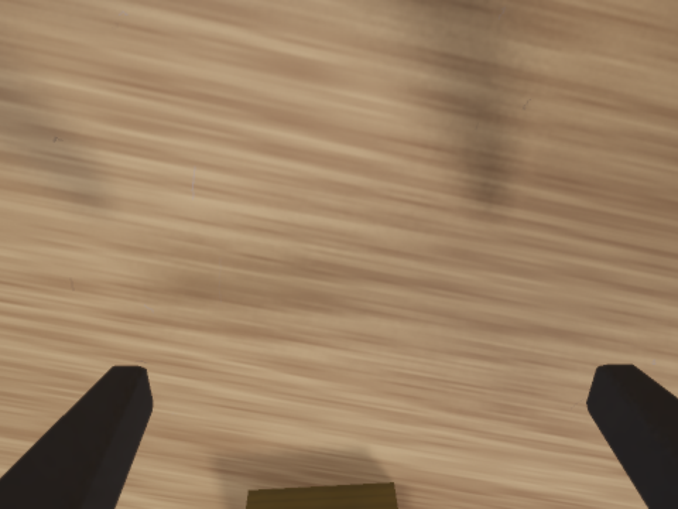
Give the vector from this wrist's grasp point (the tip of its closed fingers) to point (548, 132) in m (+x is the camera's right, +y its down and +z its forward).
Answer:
(0.045, -0.058, 0.019)

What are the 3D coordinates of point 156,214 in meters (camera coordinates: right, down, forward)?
(-0.049, -0.011, 0.137)

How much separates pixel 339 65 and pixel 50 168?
0.255 feet

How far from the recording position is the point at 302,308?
0.152 metres

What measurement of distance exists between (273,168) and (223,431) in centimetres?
9.4

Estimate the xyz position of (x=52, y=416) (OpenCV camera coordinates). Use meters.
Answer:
(-0.095, 0.054, 0.168)

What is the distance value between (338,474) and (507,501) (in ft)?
0.206

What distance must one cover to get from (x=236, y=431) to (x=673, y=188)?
14.6 centimetres

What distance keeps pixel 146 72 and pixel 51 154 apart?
3.3 cm

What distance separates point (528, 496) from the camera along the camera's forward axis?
192mm

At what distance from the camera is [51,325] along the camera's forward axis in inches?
5.98

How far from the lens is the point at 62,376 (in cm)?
16.1

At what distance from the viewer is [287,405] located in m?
0.169

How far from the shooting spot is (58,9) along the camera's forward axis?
0.113 m

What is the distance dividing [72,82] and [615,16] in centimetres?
12.5

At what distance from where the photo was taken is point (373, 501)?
0.181 m

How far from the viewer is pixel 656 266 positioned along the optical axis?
15.0 cm

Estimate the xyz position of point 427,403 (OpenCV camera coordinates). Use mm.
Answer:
(28, 48, 170)

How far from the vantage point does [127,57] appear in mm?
119
